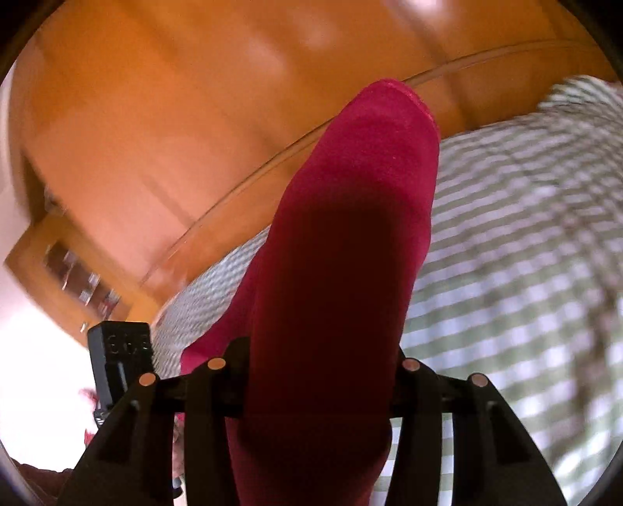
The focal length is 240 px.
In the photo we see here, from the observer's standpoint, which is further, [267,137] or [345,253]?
[267,137]

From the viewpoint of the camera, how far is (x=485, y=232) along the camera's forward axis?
0.195 metres

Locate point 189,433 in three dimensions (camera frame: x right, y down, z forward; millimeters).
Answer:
(-32, 45, 45)

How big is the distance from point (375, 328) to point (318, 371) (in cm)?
2.4

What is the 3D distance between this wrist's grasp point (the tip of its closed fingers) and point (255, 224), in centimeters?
62.3

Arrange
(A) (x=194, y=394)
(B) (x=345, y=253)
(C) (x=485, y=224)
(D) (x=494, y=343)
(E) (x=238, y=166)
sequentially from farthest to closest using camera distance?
1. (E) (x=238, y=166)
2. (C) (x=485, y=224)
3. (D) (x=494, y=343)
4. (B) (x=345, y=253)
5. (A) (x=194, y=394)

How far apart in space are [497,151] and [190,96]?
662 millimetres

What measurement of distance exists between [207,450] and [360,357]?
0.055 m

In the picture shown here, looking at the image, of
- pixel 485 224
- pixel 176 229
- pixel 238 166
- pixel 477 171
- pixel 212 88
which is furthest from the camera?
pixel 176 229

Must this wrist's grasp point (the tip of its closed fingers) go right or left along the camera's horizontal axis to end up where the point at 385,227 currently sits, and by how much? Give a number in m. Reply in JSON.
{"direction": "right", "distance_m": 0.029}

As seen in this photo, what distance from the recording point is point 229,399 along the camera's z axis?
0.069m

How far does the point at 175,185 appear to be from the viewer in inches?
25.80

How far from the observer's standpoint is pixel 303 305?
0.265ft

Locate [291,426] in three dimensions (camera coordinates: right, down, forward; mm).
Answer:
(-6, 53, 63)

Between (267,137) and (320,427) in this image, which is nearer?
(320,427)

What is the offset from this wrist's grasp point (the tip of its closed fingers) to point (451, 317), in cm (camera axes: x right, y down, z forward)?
(11.4, 1.0, 4.0)

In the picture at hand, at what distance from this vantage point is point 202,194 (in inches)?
26.35

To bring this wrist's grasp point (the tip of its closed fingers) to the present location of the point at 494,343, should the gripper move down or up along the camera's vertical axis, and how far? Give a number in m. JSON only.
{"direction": "down", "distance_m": 0.024}

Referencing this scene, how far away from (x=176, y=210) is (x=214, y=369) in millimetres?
820

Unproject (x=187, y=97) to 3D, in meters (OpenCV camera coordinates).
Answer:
(-0.318, -0.422, 0.446)

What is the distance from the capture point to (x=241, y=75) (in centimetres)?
40.4

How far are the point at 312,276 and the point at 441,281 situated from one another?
0.165 m

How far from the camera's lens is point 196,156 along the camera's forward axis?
57.6 centimetres

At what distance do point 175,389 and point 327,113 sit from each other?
1.776 ft

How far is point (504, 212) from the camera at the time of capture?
0.189 metres

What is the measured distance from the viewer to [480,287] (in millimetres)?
166

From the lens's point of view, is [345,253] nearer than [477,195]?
Yes
